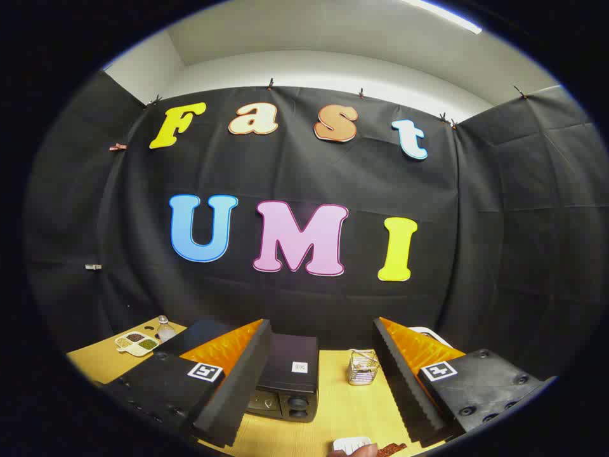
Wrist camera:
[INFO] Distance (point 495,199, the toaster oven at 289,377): 104.8 cm.
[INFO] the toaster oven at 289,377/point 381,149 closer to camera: The toaster oven at 289,377.
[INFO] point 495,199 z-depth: 62.5 cm.
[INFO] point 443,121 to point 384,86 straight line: 39.4 cm.
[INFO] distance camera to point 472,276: 68.4 cm.
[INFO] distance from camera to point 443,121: 81.4 cm.
